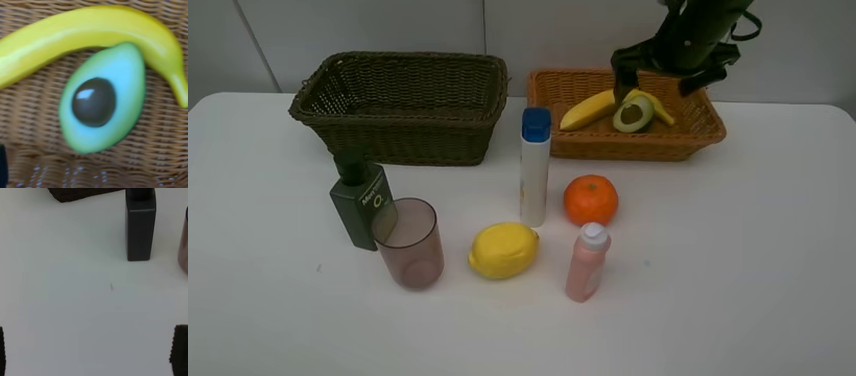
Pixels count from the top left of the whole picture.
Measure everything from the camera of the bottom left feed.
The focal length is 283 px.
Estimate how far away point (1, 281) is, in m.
0.43
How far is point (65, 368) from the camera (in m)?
0.35
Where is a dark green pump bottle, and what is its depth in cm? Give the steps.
Location: (141, 227)
Endpoints: (126, 206), (156, 206)
Size in pixels = 156 - 126 = 30 px
Actual size ≈ 3.5 cm
Distance = focal length * actual size / size in pixels = 283 * 3.5 / 30 = 33.0 cm
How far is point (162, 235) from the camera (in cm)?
44.9
